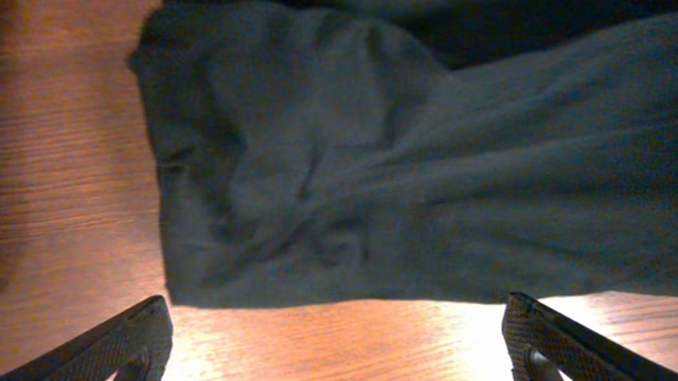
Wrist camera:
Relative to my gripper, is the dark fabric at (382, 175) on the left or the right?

Right

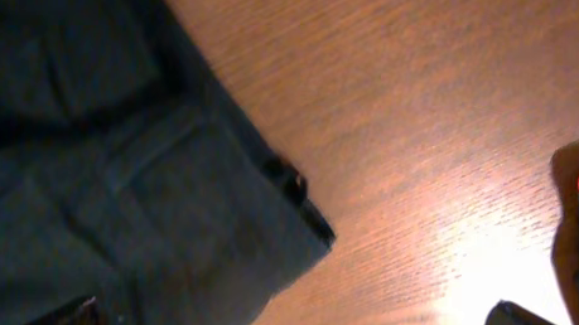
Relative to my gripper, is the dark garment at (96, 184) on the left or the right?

Left

